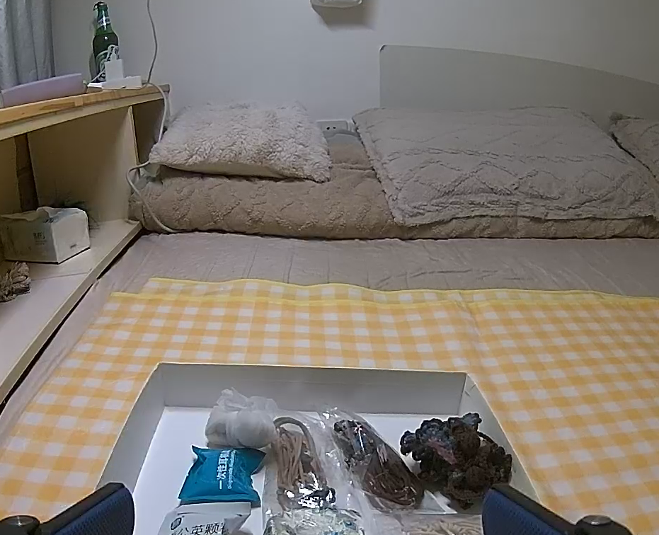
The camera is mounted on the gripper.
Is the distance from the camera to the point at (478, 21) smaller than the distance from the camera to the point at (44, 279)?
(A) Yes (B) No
B
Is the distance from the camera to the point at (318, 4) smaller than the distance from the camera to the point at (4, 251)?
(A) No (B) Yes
A
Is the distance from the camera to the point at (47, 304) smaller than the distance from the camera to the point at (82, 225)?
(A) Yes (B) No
A
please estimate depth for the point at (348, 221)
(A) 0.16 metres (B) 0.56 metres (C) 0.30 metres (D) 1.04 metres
D
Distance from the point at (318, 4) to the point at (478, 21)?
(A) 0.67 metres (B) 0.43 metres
B
